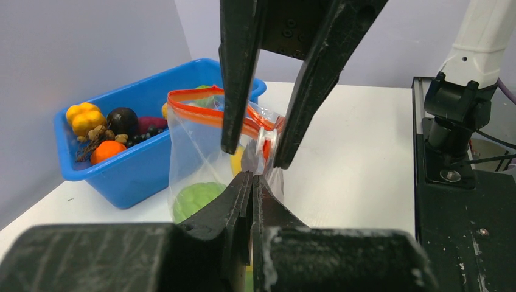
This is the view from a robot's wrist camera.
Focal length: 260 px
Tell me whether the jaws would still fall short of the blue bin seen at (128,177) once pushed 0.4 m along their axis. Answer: no
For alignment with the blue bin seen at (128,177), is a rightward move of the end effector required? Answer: no
